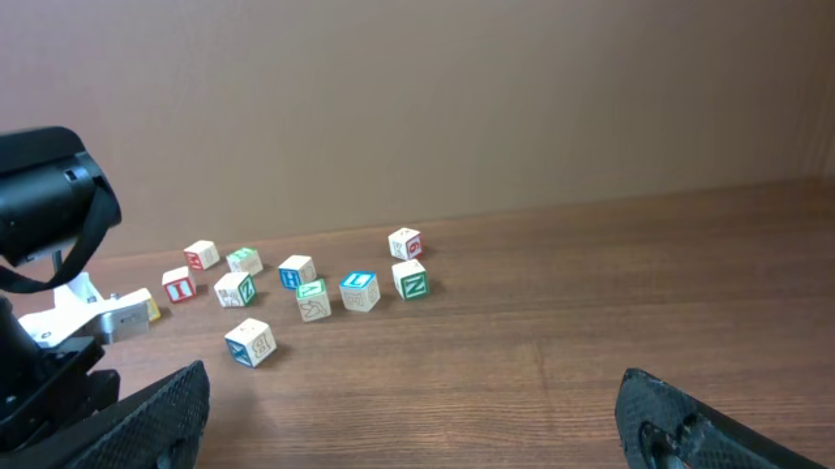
Q: Please report the distance between the fingertips and the tree cube at column 410, row 272.
A: approximately 0.356 meters
Q: gripper has to go left to reach the green-lettered cube at column 311, row 292? (Y/N)
A: Y
Q: Compute the distance along the gripper's forward axis from the finger tips to the green-lettered cube at column 311, row 292.
A: approximately 0.305 meters
